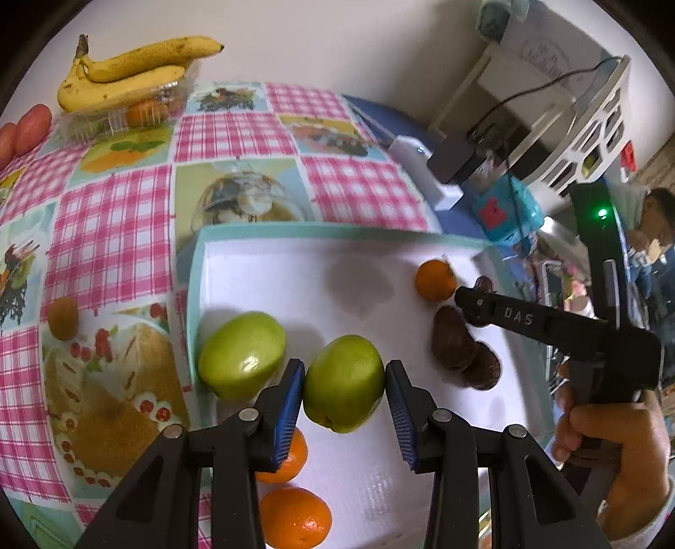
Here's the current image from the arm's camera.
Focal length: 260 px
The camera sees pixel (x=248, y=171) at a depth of 19.2 cm.
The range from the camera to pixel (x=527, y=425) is 19.6 cm.
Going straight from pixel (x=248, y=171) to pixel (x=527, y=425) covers 36.8 cm.
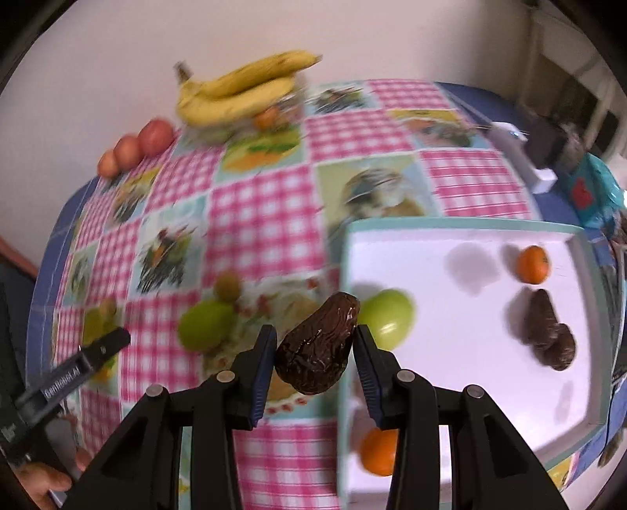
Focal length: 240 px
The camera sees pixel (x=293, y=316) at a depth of 18.7 cm.
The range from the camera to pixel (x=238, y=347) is 18.4 cm.
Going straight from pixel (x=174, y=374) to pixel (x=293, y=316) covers 12.8 cm.
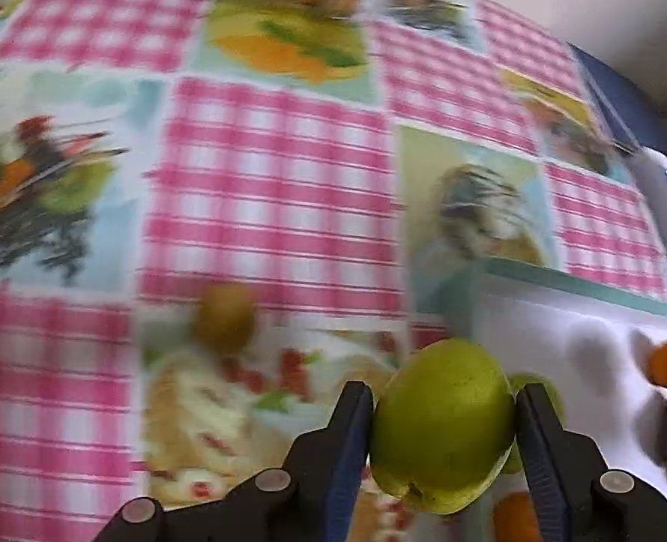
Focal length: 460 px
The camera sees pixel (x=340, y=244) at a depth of 21.4 cm.
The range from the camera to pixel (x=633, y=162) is 35.5 cm.
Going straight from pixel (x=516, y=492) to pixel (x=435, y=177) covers 16.8 cm.
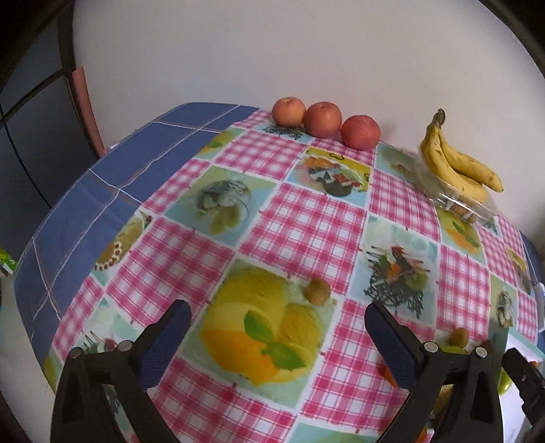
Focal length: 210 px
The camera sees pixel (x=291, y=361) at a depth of 15.8 cm.
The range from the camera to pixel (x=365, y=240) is 23.0 cm.
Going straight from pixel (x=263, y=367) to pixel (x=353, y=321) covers 9.4 cm.
